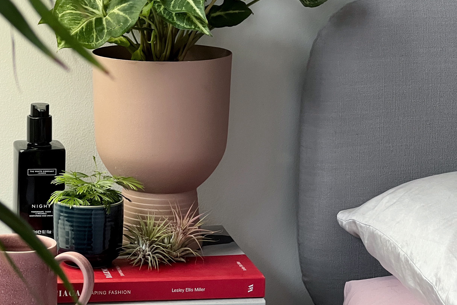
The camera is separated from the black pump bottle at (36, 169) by 1.2m.
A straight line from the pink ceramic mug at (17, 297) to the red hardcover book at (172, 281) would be 0.2m long.
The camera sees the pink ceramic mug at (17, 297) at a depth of 1.0m.
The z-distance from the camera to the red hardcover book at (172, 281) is 1.2m.
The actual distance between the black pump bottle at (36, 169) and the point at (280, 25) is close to 0.4m.
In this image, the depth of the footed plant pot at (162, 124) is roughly 1.2m.
